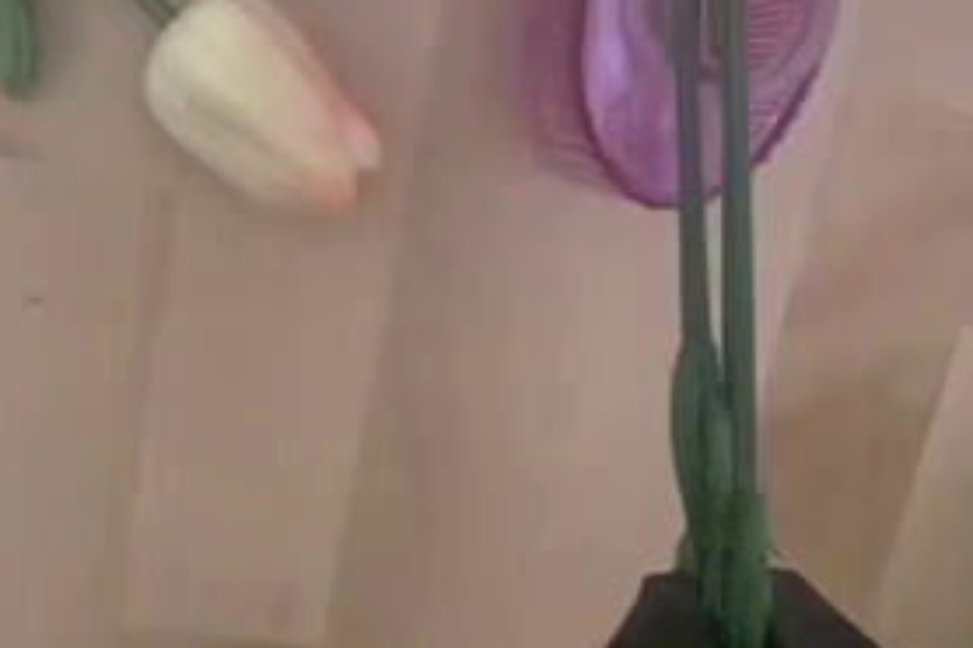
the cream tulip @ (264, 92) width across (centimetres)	2.9
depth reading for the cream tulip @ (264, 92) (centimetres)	20.5
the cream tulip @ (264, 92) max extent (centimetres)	4.5
